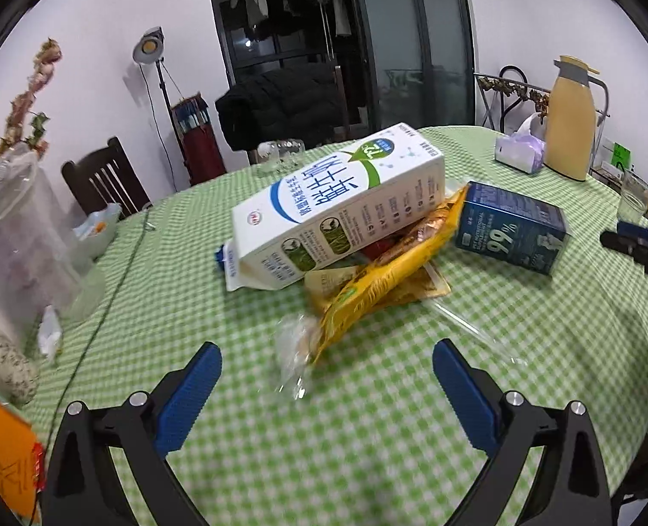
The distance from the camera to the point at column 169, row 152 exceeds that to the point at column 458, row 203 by 114.0 centimetres.
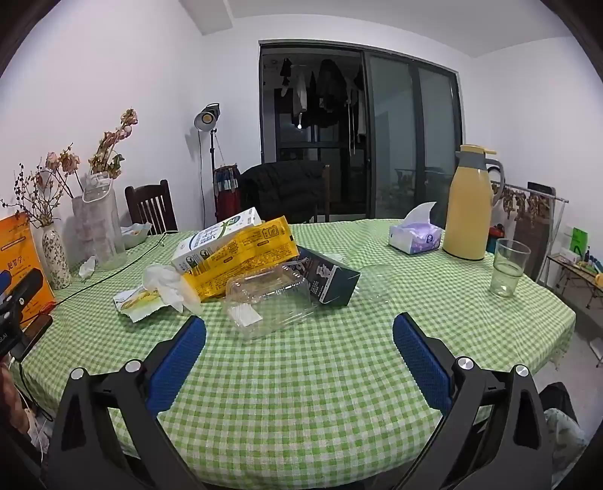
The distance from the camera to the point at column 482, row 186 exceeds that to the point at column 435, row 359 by 37.4 centimetres.
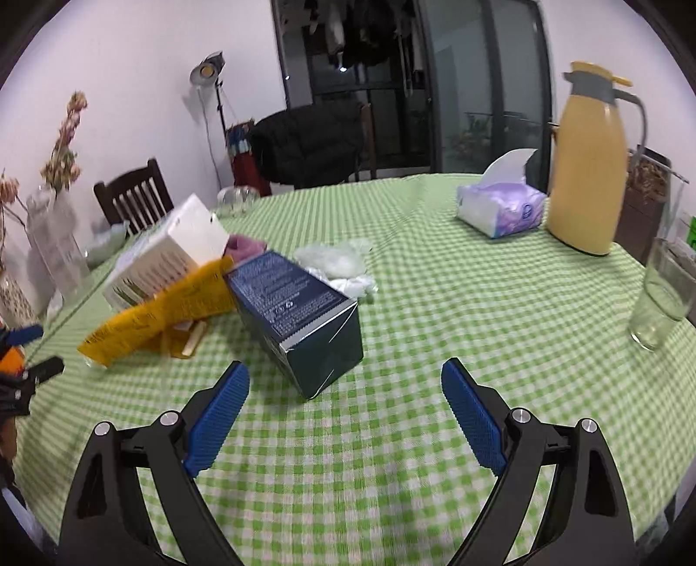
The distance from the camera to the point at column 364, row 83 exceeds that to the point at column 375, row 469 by 250.2 centimetres.
